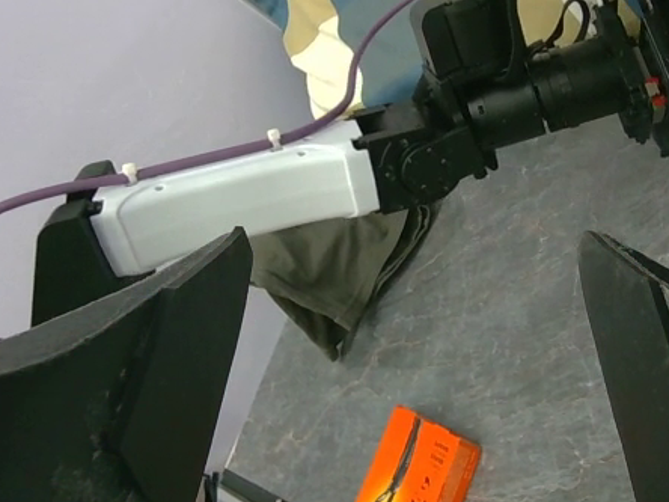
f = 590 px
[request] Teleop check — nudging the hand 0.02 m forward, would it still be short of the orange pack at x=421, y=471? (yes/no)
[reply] Yes.
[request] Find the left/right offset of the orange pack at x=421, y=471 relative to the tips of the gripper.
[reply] Right 0.002 m.
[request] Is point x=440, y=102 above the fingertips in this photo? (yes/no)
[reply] Yes.
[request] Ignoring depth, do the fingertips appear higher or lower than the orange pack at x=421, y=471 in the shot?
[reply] Higher.
